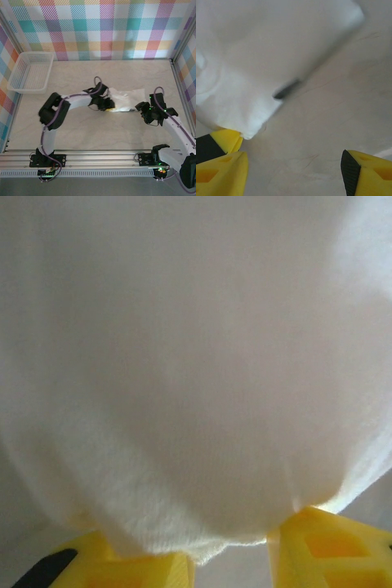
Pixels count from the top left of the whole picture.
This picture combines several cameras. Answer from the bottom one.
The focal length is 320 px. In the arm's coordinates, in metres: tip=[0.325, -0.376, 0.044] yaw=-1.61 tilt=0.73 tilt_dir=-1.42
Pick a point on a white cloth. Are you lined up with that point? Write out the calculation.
White cloth: pixel (217, 359)
Going straight down, the gripper lands at: (231, 514)
Gap right in the image ≈ 0.014 m (as if seen from straight overhead; perspective puts the point's pixel left of the landing spot)
Gap up in the image ≈ 0.041 m
Image right, in the arm's axes = (cos(yaw), sin(yaw)) = (cos(-1.61), sin(-1.61)) = (-0.039, -0.999)
Image up, in the arm's axes = (-sin(yaw), cos(yaw)) = (0.999, -0.039)
Move = gap right × image right + gap up × image up = 0.014 × (-0.039, -0.999) + 0.041 × (0.999, -0.039) = (0.040, -0.016) m
Goal = tip + move = (0.325, -0.376) + (0.040, -0.016) = (0.365, -0.392) m
Length of the move = √(0.040² + (-0.016)²) = 0.043 m
Lined up (within 0.02 m)? 0.043 ≥ 0.02, so no
